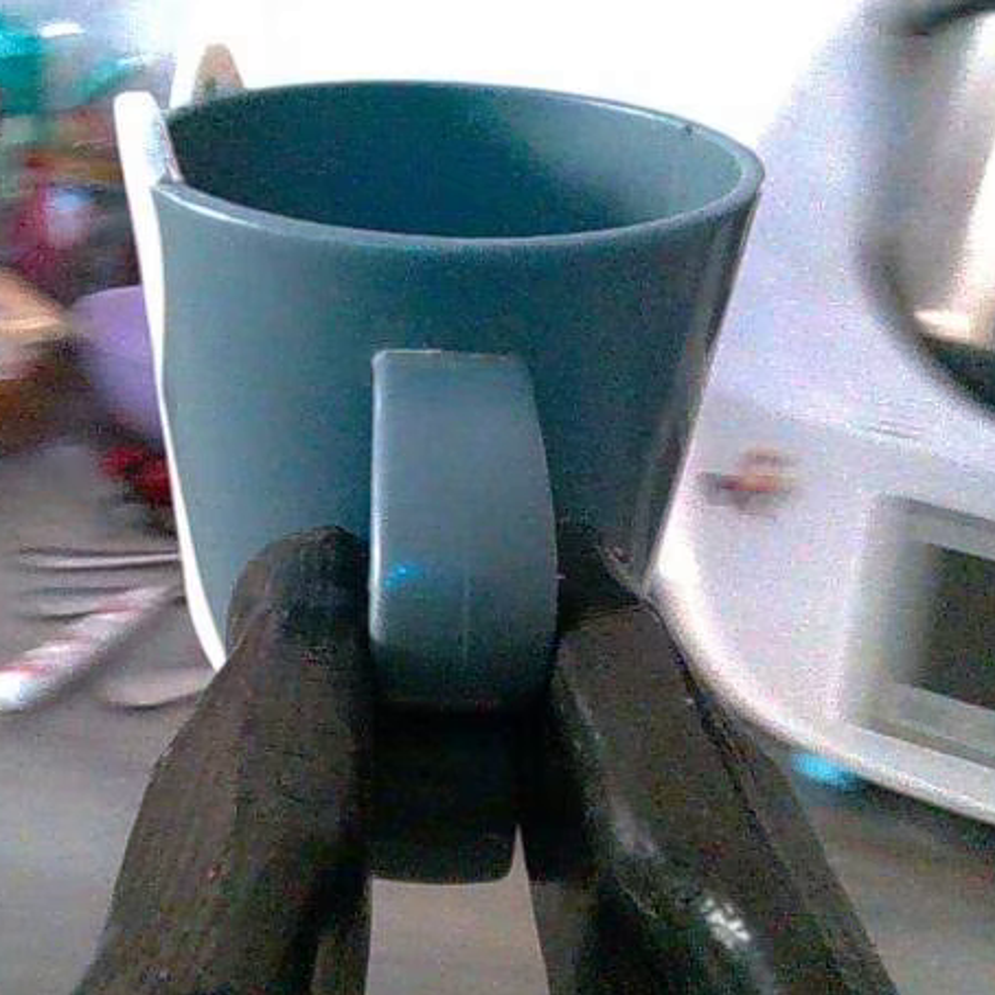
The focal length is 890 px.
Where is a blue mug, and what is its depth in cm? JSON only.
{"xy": [437, 301], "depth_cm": 8.2}
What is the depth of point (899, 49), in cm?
33.2
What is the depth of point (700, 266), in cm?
9.5
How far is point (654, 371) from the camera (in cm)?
9.9
